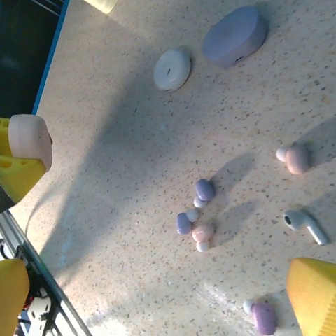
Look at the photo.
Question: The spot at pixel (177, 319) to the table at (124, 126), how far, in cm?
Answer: ~24.9 cm

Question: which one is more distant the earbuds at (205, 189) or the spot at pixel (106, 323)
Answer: the spot at pixel (106, 323)

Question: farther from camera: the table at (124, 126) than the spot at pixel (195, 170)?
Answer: yep

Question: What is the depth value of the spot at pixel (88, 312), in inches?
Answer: ~14.1 in

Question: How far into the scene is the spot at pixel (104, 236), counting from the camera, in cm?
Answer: ~36.7 cm

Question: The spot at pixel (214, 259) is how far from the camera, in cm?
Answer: ~24.9 cm

